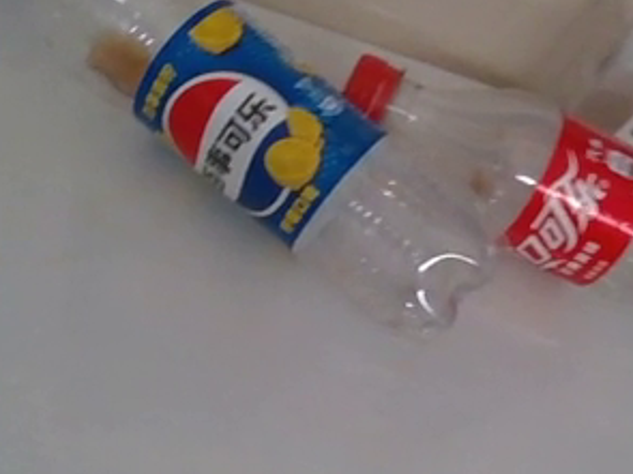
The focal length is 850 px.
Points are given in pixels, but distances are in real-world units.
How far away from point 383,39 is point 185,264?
6.17 inches

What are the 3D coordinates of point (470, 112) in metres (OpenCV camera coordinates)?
(0.063, -0.050, 0.342)

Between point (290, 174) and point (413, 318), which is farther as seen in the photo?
point (413, 318)

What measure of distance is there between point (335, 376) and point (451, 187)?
8.4cm

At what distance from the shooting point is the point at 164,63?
300 millimetres

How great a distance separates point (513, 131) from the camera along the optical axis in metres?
0.331

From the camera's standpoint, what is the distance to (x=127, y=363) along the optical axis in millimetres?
297

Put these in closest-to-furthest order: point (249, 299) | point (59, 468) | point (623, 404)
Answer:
point (59, 468) → point (249, 299) → point (623, 404)

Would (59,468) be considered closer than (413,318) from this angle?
Yes

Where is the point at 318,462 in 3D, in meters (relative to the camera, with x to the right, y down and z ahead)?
(0.001, 0.081, 0.299)

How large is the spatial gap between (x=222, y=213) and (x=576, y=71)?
16.9 centimetres

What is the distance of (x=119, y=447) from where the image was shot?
0.927ft

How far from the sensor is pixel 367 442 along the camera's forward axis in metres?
0.308

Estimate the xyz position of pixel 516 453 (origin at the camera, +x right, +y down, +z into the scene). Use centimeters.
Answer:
(7.9, 8.6, 32.3)

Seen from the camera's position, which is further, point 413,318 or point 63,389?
point 413,318

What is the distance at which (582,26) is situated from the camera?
0.377 m

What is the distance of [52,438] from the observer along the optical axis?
27.8 cm

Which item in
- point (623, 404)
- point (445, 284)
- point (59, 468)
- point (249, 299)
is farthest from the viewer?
point (623, 404)

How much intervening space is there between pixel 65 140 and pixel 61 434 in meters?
0.114

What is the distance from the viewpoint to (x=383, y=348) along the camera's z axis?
12.91 inches

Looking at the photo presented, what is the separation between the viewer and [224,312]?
0.316 metres

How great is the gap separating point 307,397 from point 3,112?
0.157 m

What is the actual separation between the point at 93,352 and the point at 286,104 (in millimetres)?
108
